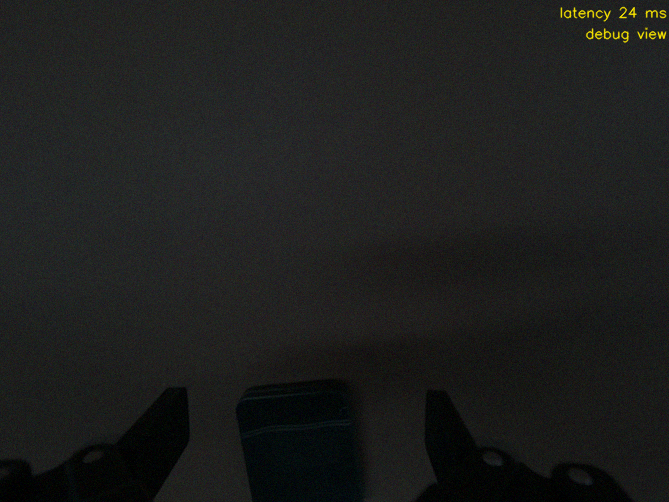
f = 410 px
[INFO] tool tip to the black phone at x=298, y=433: 99 mm.
